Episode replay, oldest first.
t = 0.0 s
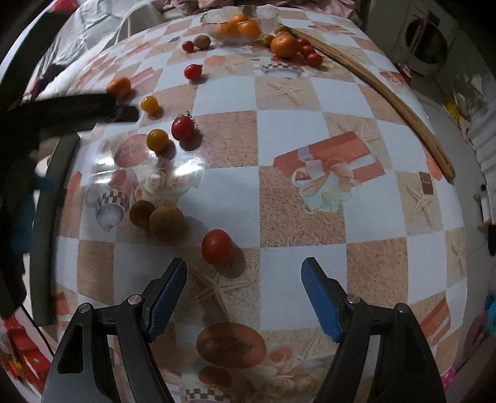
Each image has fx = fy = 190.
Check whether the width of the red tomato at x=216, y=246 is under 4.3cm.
Yep.
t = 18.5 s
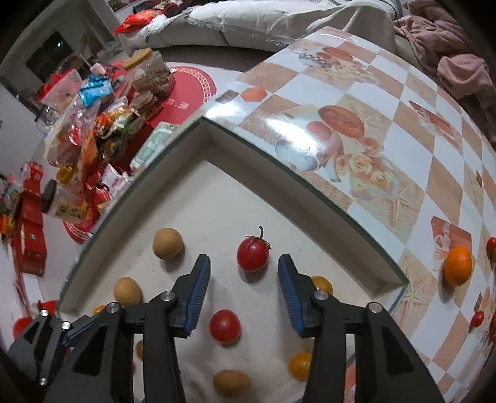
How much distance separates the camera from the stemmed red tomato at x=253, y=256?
12.3cm.
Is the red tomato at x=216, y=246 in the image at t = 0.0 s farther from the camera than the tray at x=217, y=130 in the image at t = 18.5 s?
Nope.
